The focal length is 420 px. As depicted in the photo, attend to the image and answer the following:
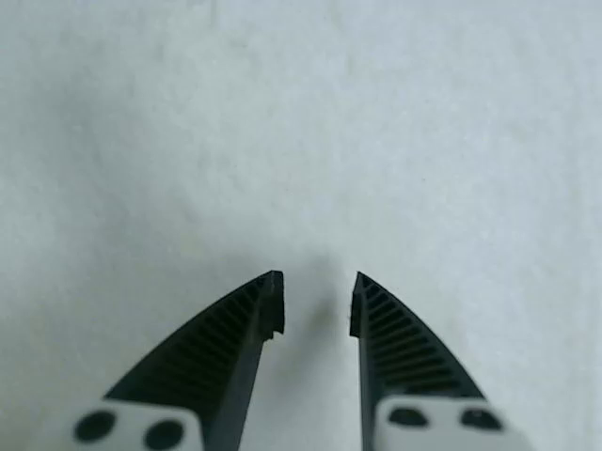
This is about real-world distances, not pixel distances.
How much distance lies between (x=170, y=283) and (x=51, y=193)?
2.02 inches

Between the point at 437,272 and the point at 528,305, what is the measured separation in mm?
30

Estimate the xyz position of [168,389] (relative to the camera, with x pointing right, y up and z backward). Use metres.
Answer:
(-0.028, -0.033, -0.085)

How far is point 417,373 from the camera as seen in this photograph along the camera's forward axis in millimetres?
90

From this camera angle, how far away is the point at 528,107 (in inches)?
5.61

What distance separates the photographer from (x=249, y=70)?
14.7cm

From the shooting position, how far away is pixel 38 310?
0.14m

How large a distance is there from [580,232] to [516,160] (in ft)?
0.10

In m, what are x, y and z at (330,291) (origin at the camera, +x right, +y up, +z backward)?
(0.007, -0.022, -0.138)

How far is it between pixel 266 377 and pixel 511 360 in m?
0.08

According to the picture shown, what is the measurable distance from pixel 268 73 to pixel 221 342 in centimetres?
9.4

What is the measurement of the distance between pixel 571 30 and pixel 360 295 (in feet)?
0.39

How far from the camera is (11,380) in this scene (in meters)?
0.14

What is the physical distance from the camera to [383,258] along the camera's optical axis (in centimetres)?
13.9

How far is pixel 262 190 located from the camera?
0.14m

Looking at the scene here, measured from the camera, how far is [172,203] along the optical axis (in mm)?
142

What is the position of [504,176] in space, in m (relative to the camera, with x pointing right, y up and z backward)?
(0.064, 0.016, -0.140)

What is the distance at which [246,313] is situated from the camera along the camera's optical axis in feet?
0.36
